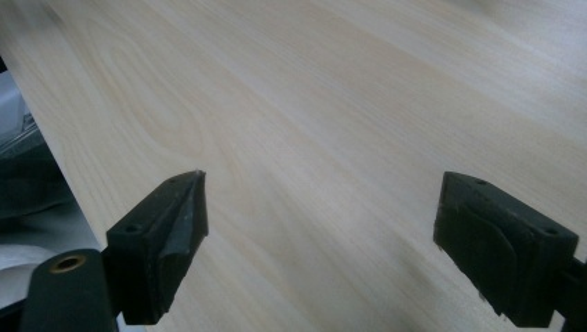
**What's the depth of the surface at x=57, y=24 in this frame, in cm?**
24.2 cm

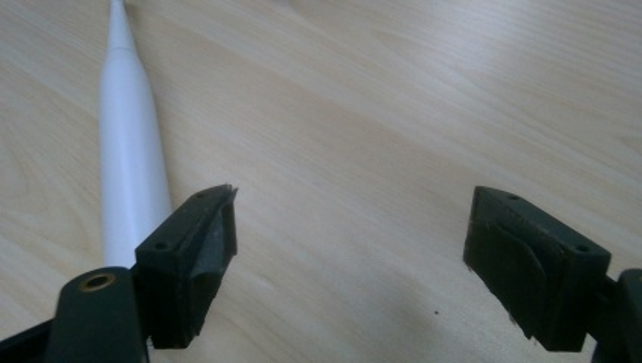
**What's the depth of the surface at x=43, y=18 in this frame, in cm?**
21.8 cm

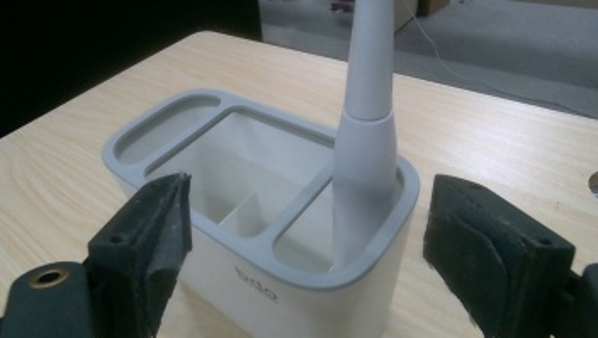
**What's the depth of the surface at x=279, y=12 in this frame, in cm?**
202.6 cm

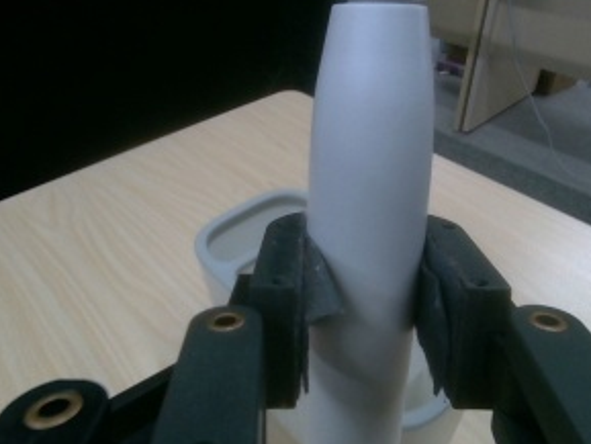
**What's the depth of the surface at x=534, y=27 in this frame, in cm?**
128.5 cm

